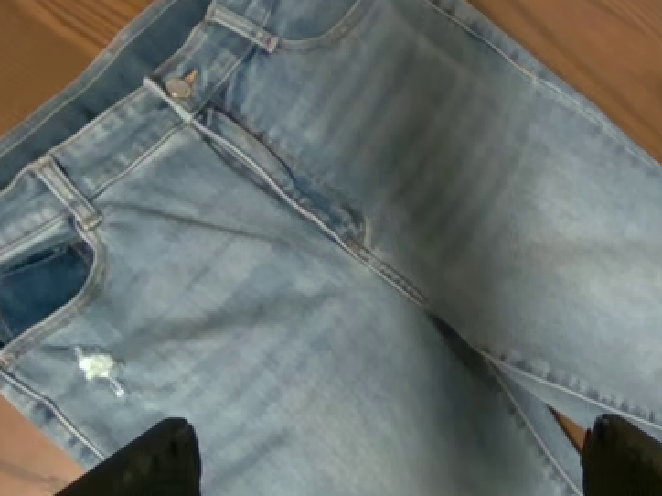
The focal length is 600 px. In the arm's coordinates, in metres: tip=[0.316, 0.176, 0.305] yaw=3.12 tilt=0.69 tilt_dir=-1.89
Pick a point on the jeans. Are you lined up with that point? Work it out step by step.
Jeans: pixel (322, 240)
Spot straight below the gripper: (279, 380)
Error right in the picture ≈ 0.026 m
Error up in the picture ≈ 0.096 m
Picture right, in the arm's axes = (cos(yaw), sin(yaw)) = (cos(3.12), sin(3.12)) = (-1.000, 0.022)
Picture up, in the arm's axes = (-sin(yaw), cos(yaw)) = (-0.022, -1.000)
Move = error right × picture right + error up × picture up = 0.026 × (-1.000, 0.022) + 0.096 × (-0.022, -1.000) = (-0.028, -0.095) m
Goal = tip + move = (0.316, 0.176) + (-0.028, -0.095) = (0.288, 0.081) m
Distance to move = √((-0.028)² + (-0.095)²) = 0.099 m
Lined up (within 0.02 m)? 0.099 ≥ 0.02, so no
